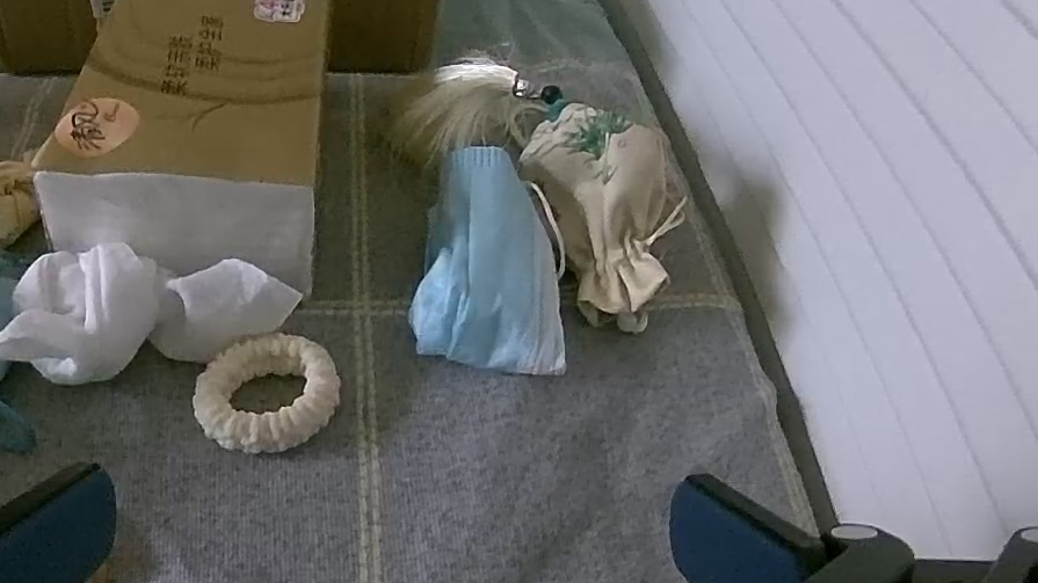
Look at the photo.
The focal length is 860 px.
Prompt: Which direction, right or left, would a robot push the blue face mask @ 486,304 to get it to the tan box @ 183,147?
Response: left

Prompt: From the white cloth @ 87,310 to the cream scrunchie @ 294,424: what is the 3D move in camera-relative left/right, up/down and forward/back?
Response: 6.6 cm to the right; 3.6 cm down; 0.6 cm forward

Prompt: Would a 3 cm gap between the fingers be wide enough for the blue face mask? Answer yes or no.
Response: no

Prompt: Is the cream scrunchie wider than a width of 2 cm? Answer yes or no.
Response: yes

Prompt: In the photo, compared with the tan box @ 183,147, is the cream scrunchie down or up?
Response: down

